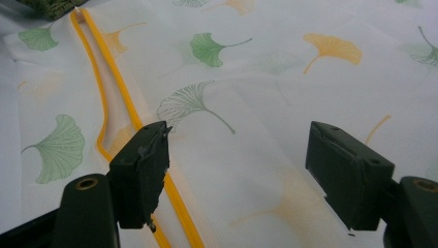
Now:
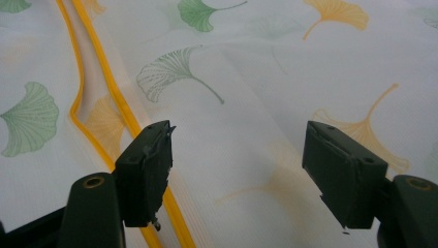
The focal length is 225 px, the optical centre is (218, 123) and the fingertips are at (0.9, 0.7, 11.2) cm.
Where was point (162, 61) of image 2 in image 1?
[178, 95]
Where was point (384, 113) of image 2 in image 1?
[380, 142]
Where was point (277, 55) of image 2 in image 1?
[281, 88]
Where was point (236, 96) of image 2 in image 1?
[245, 127]
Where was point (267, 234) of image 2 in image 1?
out of view
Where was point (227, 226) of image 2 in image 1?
out of view
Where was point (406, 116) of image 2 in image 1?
[400, 144]
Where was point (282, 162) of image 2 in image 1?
[290, 187]
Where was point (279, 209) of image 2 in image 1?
[289, 231]
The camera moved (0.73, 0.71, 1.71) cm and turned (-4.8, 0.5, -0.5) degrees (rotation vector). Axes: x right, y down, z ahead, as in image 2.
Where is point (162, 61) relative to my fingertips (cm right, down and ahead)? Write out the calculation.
In image 1: (178, 95)
Lens distortion: small
Corrected for the turn = (178, 95) rotated by (4.8, -0.5, 0.5) degrees = (176, 75)
Shift in x = 176 - 162 = 14 px
Pixels from centre = 176 - 218 = -42 px
Depth = (focal length * move right - pixels from centre * move ahead) / shift = (225 * 0.73 - (-42) * 1.71) / 14 = (164.25 - (-71.82)) / 14 = 236.07 / 14 = 16.9 cm
Right of the camera = (x - centre x) * depth / focal length = (162 - 218) * 16.9 / 225 = -4.2 cm
Down from the camera = (y - centre y) * depth / focal length = (61 - 123) * 16.9 / 225 = -4.7 cm
From the fingertips = (right, down, depth) - fingertips = (-4.2, -4.7, 16.9) - (0.9, 0.7, 11.2) = (-5.1, -5.4, 5.7) cm
If I closed now, would that point be between the fingertips? no
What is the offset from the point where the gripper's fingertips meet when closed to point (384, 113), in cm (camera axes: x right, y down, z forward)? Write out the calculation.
In image 1: (380, 142)
Lens distortion: small, but there's too little parallax to triangulate reliably
Depth by eye ≈ 14.4 cm
Right of the camera = (x - centre x) * depth / focal length = (384 - 218) * 14.4 / 225 = 10.6 cm
Down from the camera = (y - centre y) * depth / focal length = (113 - 123) * 14.4 / 225 = -0.6 cm
From the fingertips = (right, down, depth) - fingertips = (10.6, -0.6, 14.4) - (0.9, 0.7, 11.2) = (9.7, -1.3, 3.2) cm
If I closed now, would that point be between the fingertips? no
